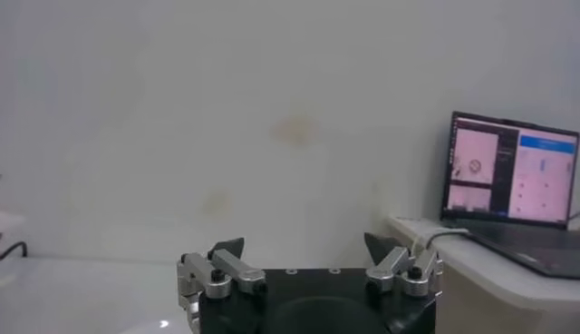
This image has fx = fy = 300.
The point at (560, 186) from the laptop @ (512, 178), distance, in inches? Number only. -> 5.6
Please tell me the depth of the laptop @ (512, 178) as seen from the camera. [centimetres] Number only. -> 71.7
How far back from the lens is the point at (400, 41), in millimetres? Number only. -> 675
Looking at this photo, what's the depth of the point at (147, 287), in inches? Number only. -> 21.5
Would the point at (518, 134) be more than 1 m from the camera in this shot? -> no
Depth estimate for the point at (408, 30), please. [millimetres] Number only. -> 675
